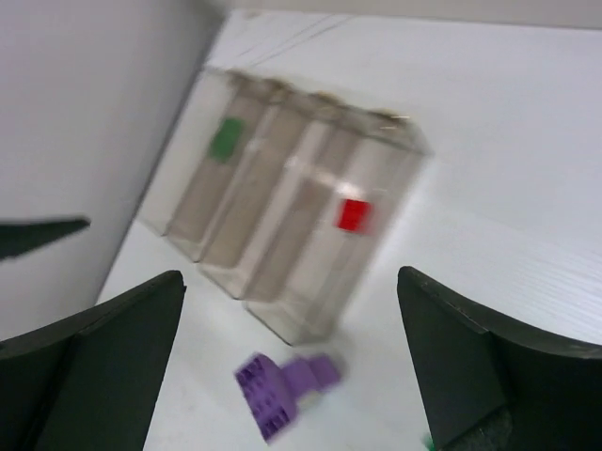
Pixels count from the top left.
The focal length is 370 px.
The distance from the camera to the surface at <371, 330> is 36.2 centimetres.
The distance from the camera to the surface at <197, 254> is 51.4 centimetres.
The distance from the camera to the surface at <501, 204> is 32.3 centimetres.
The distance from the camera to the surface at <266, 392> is 29.8 centimetres.
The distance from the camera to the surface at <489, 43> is 36.0 centimetres.
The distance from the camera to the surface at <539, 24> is 33.8 centimetres.
